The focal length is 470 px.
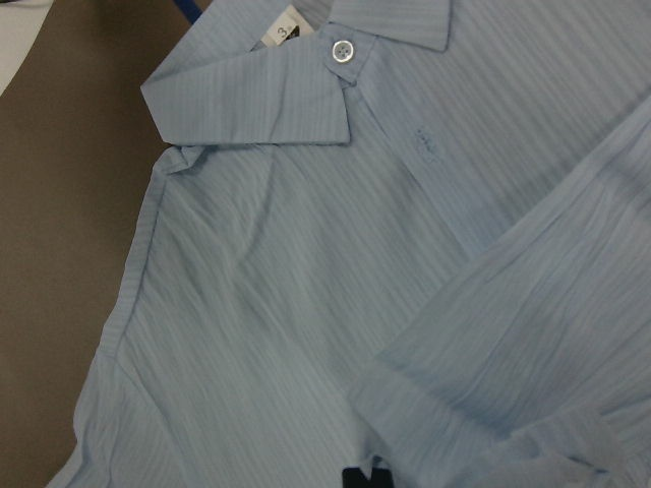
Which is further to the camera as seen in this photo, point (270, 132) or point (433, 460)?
point (270, 132)

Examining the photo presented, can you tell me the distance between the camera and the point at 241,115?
0.907 ft

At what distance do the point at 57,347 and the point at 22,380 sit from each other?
0.051 metres

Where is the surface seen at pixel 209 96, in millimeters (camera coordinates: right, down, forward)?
(-71, -88, 282)

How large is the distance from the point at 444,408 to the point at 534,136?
0.134 meters

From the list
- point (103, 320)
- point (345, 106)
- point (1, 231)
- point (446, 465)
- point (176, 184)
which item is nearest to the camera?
point (446, 465)

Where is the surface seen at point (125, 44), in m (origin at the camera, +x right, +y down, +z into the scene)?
(-0.130, -0.129, 0.304)

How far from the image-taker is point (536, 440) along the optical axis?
0.704 ft

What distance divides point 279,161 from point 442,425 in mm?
163

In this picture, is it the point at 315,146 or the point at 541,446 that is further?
the point at 315,146

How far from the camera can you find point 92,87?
1.042 ft

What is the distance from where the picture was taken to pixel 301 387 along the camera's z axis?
10.78 inches

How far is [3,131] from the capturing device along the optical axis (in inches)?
13.91

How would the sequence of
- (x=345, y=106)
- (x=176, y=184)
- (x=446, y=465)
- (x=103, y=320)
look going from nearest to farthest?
(x=446, y=465)
(x=345, y=106)
(x=176, y=184)
(x=103, y=320)

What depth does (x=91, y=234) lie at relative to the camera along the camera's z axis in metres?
0.329

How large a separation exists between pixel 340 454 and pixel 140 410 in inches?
5.82

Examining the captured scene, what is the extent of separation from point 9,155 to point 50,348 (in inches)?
5.86

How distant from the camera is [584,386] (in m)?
0.216

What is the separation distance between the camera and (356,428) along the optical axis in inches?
10.21

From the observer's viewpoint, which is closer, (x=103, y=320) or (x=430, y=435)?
(x=430, y=435)

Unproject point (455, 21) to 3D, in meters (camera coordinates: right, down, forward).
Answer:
(0.063, -0.108, 0.231)

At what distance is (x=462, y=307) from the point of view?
0.230m
